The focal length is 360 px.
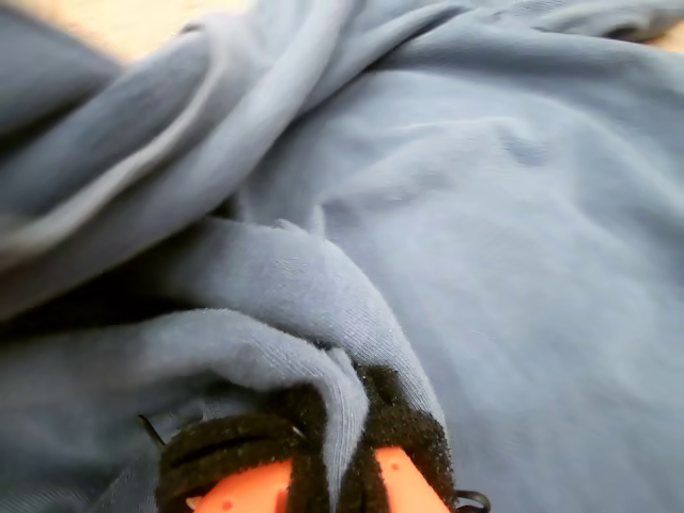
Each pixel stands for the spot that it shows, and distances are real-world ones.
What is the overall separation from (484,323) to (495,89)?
0.12 meters

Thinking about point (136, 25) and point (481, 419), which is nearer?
point (481, 419)

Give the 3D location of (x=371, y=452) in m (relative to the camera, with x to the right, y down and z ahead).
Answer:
(0.013, 0.043, 0.080)

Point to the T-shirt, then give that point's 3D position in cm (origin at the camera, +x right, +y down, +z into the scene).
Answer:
[322,322], at (0.3, 2.0, 10.8)

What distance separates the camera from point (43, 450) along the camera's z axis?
0.10 m

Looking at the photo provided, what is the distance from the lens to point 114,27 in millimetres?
253

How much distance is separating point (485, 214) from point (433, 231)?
0.02 meters

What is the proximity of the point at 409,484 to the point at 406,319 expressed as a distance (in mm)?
62

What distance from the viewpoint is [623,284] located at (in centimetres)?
12.6

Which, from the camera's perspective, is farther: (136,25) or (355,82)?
(136,25)

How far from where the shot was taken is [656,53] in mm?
154

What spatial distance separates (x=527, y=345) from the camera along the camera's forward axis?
123 mm

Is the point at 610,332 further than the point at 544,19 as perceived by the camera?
No

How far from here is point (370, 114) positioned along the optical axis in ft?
0.57

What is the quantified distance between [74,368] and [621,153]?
21.7cm

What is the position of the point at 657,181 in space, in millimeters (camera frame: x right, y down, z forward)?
(134, -29, 138)

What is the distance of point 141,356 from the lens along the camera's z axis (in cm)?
10.5

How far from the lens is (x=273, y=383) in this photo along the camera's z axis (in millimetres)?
93
